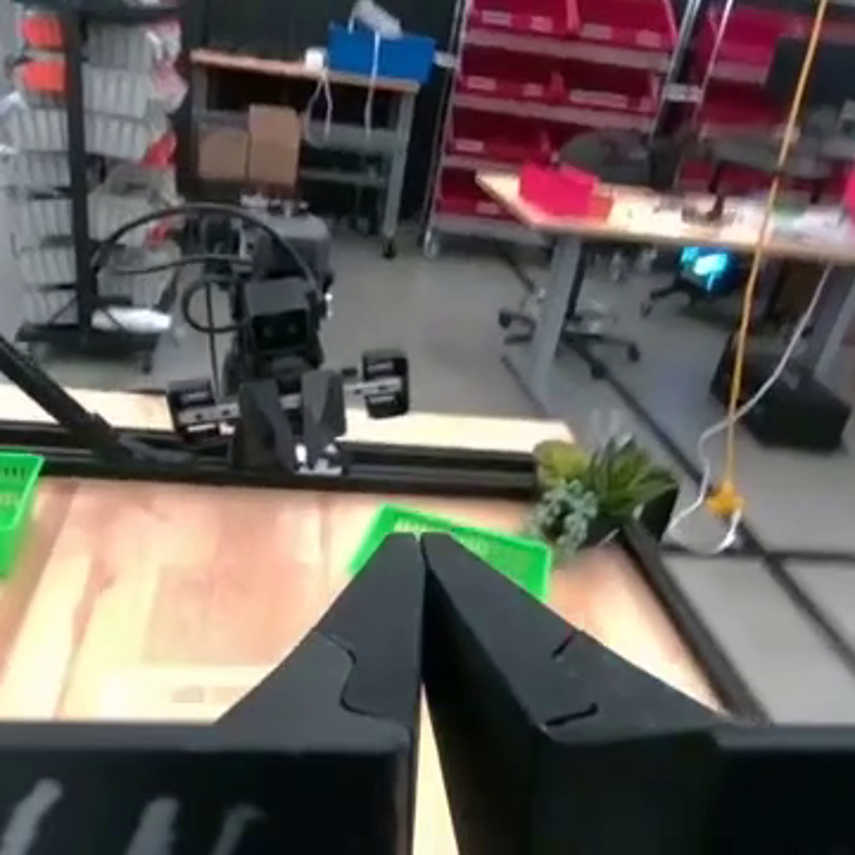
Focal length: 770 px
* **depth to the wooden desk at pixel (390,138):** 153 in
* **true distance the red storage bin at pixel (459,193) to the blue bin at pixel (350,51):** 37 in
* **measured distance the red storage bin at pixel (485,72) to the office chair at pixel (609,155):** 47 in
